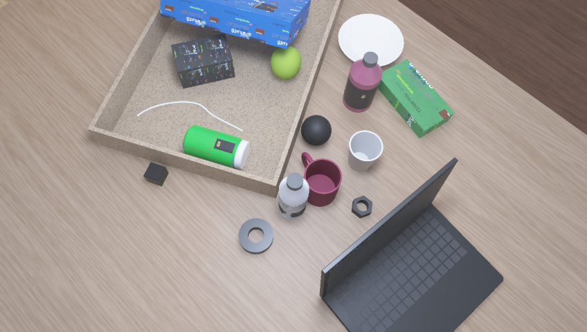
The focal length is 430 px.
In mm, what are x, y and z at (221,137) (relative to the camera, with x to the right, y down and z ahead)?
(-147, -59, 873)

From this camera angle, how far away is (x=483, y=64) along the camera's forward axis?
3.452ft

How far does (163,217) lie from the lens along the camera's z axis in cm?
87.2

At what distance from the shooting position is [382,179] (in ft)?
3.025

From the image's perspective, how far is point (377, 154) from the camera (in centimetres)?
87.7

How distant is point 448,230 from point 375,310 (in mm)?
224

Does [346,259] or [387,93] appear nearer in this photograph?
[346,259]

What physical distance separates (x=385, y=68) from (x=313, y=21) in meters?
0.220

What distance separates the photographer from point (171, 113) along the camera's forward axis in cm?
96.4

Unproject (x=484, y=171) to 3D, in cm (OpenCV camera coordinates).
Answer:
(42.1, 1.1, 93.9)

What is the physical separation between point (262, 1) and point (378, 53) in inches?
12.27

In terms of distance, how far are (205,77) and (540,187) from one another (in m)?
0.779

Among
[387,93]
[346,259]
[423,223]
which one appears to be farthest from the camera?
[387,93]

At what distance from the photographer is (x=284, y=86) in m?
1.002

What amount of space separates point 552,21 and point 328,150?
1978mm

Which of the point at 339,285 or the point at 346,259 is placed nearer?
the point at 346,259

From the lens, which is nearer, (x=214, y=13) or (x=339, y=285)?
(x=339, y=285)

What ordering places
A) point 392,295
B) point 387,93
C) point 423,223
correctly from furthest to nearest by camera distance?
point 387,93, point 423,223, point 392,295

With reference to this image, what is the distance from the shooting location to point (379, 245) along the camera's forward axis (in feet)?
2.700

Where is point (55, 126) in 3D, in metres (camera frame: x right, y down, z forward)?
(-0.526, -0.088, 0.944)

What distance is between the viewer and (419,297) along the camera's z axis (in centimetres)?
81.5

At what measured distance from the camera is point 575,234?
0.889 m

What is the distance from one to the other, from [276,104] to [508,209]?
0.553 meters
